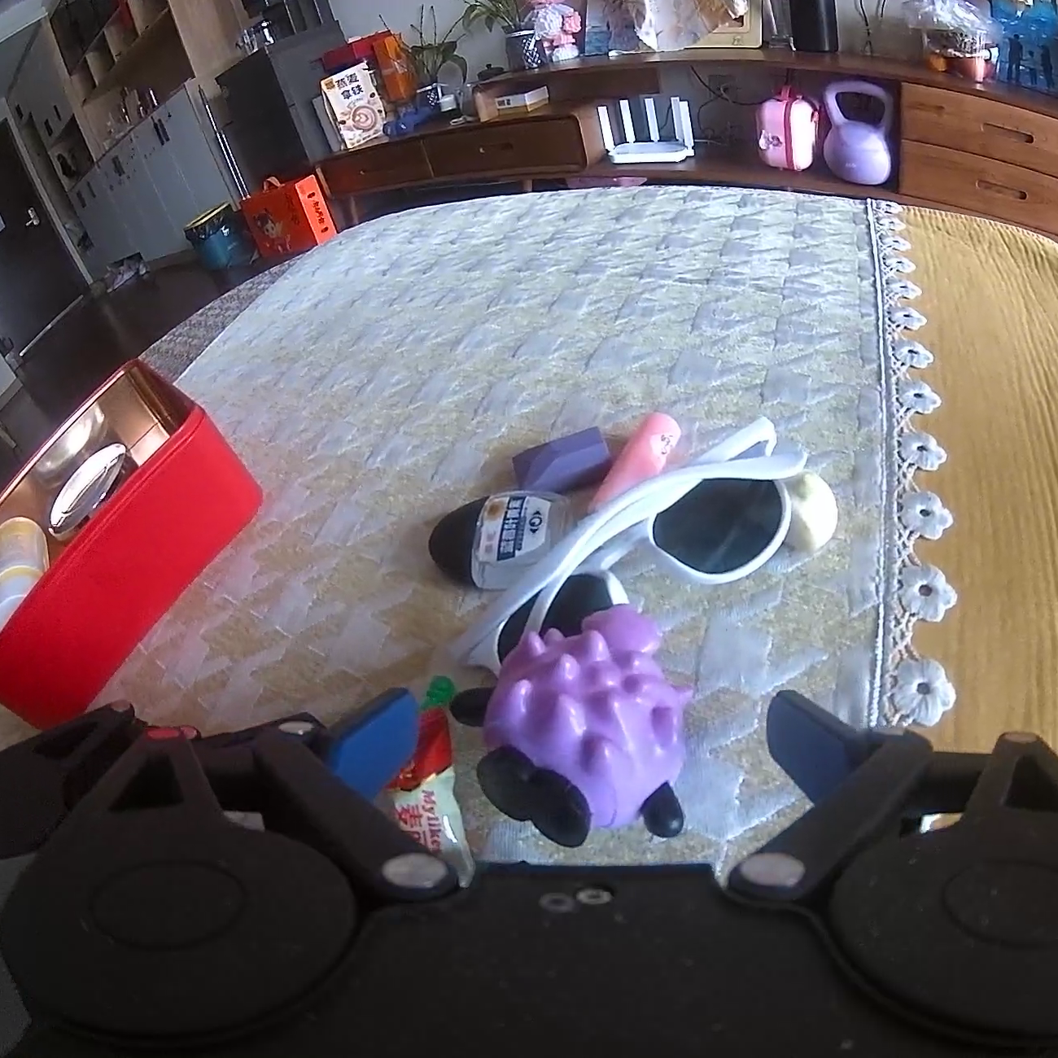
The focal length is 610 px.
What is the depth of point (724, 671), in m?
0.18
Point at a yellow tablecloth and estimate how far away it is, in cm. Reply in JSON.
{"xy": [1057, 489], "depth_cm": 19.3}
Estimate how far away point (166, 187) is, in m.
2.17
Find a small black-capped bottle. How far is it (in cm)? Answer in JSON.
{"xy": [504, 538], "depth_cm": 20.4}
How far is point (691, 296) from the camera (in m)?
0.31
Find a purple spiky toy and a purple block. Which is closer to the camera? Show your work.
Purple spiky toy: at (589, 725), depth ≈ 12.9 cm
Purple block: at (565, 465), depth ≈ 22.4 cm
Comparison: 12.9 < 22.4
Closer: purple spiky toy
